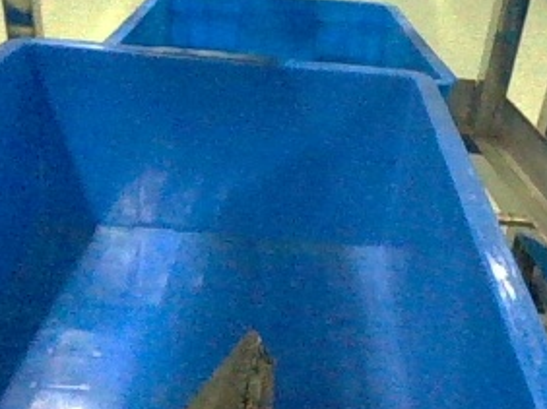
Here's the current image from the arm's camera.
Operator: Based on this photo, what's the distance between the surface at (278,22) and the surface at (160,175)?
Robot: approx. 44.6 centimetres
Operator: How far apart are the surface at (2,377) and the surface at (270,326) in real space, point to point?
Robot: approx. 19.3 centimetres
Operator: Give me the depth of the surface at (160,175).
Robot: approx. 71.0 centimetres
Operator: If you stretched a string from the surface at (458,146) straight to the surface at (72,353), how long would it be?
Robot: approx. 30.8 centimetres
Operator: Which one's nearer, the surface at (278,22) or the surface at (72,353)?
Robot: the surface at (72,353)
Operator: How far is the surface at (458,146) from me, looking through this camera?
Robot: approx. 51.1 centimetres
Operator: What's the distance from my viewpoint to the surface at (270,326)?
Robot: approx. 61.0 centimetres
